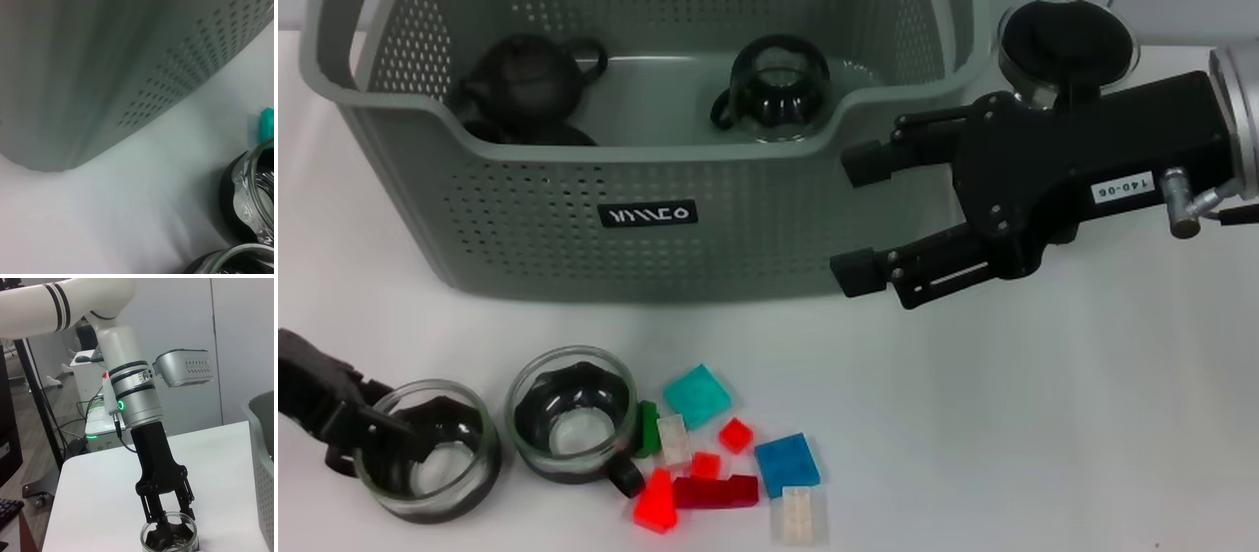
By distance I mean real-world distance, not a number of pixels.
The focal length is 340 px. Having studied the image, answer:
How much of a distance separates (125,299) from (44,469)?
6.184ft

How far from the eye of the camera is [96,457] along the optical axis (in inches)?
29.26

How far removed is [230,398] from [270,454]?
337mm

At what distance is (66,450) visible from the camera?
1.962 meters

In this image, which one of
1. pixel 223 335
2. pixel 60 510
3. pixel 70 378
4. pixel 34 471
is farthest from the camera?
pixel 70 378

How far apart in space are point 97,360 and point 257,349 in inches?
55.25

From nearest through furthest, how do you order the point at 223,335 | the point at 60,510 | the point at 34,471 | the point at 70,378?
the point at 60,510 < the point at 223,335 < the point at 34,471 < the point at 70,378

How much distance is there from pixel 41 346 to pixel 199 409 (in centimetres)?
272.4

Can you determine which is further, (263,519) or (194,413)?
(194,413)

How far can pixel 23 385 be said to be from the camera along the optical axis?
12.851 ft

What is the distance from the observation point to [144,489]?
45.6 cm

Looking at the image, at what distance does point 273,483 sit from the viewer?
357 millimetres

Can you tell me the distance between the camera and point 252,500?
0.530m

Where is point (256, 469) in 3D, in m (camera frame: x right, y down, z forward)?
(0.145, 0.065, 0.413)

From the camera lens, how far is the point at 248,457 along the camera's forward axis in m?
0.633

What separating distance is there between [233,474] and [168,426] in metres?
0.246

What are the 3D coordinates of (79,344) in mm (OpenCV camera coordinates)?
(-654, -792, 3973)

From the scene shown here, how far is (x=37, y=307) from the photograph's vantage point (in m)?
0.400

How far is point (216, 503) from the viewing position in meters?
0.541

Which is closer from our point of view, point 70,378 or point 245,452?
point 245,452

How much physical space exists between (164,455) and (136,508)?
151 millimetres

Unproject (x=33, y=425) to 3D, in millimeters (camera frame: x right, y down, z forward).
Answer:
(-838, 81, 2867)

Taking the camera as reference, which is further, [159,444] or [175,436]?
[175,436]
